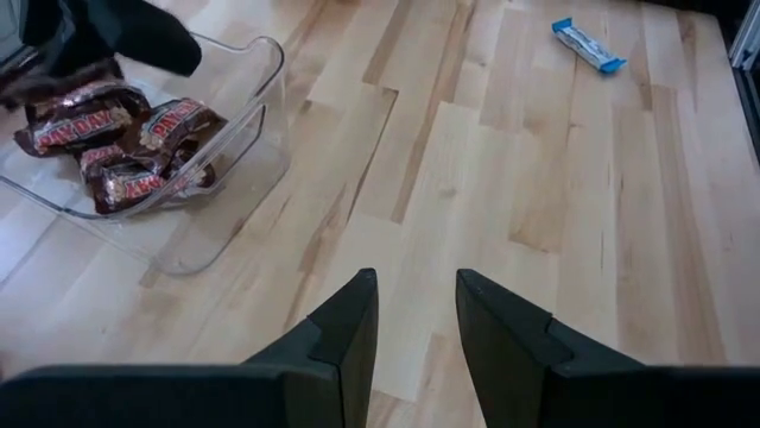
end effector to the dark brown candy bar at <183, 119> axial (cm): 23.2
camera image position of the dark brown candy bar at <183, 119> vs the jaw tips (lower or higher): higher
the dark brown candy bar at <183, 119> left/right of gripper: left
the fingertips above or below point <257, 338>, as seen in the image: above
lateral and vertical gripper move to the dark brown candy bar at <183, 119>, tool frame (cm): 17.9 to the left, 2.3 up
